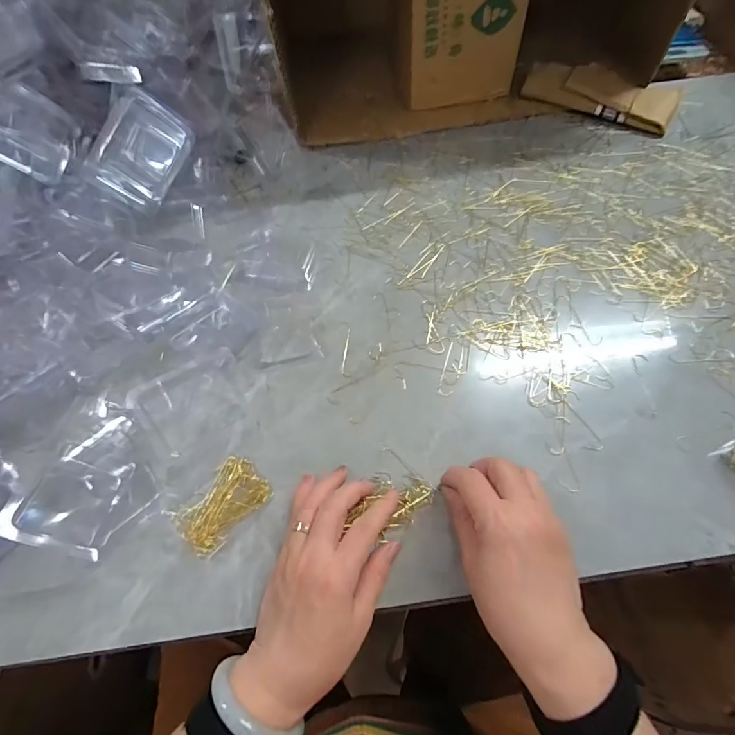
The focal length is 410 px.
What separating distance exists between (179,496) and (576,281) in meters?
0.446

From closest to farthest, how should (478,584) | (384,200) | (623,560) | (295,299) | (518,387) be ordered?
(478,584)
(623,560)
(518,387)
(295,299)
(384,200)

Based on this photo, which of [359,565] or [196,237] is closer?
[359,565]

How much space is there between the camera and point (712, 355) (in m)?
0.386

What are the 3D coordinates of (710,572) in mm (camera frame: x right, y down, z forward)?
(337, 201, 404)

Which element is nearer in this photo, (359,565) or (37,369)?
(359,565)

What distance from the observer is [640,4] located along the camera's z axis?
502 millimetres

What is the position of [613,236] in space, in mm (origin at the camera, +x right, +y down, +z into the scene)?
(285, -152, 463)

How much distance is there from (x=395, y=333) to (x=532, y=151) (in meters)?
0.340

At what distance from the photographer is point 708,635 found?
435 mm

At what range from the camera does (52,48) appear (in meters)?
0.422

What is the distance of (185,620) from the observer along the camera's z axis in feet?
1.020

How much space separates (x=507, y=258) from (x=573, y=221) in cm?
10.5

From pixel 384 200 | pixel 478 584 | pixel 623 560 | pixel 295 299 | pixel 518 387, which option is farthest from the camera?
pixel 384 200

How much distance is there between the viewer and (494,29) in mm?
508

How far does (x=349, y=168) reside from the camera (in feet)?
1.770

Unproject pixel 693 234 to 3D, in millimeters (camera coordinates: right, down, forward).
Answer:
(376, -154, 462)

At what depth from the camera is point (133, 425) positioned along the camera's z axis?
380 millimetres

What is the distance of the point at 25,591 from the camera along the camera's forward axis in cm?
32.8

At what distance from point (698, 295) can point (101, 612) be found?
0.618 meters

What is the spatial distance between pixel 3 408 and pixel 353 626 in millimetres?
375

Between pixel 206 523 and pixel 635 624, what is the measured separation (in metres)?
0.611

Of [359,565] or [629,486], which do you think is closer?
[359,565]
